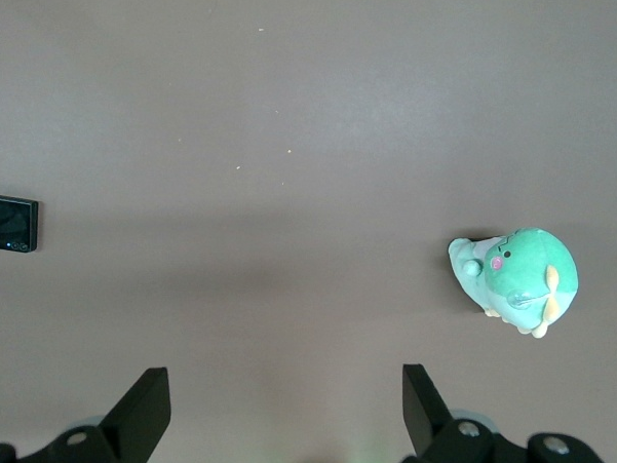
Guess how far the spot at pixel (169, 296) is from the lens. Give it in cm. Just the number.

65.3

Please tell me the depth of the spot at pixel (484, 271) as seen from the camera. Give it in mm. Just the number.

515

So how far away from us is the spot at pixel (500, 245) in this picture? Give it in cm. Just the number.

48.8

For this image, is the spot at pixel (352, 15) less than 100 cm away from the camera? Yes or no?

Yes

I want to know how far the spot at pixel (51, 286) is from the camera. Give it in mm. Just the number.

656

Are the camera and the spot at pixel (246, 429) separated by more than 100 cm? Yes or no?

No

